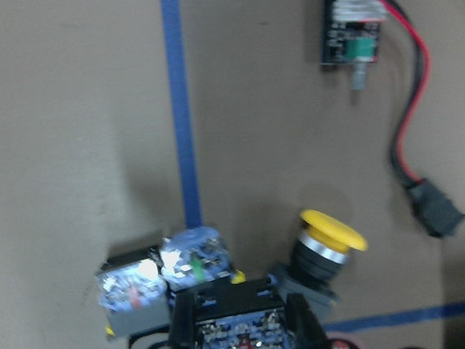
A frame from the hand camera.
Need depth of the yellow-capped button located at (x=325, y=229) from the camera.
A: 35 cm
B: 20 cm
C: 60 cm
B
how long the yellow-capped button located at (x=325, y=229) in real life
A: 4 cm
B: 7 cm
A
